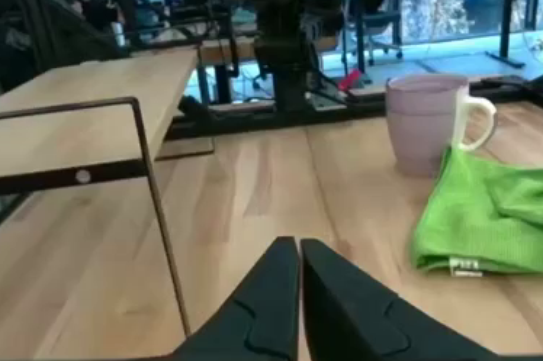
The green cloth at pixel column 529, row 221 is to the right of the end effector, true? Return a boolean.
True
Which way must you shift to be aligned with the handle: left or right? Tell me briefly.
Measured against the claw, the handle lies right.
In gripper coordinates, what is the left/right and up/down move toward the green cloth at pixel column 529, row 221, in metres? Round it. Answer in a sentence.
The gripper should go 0.21 meters to the right and 0.11 meters down.
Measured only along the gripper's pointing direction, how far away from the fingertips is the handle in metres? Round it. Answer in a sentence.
Along where the gripper points, the separation between its tips and the handle is 0.39 meters.
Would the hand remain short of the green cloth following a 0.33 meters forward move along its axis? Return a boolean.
False
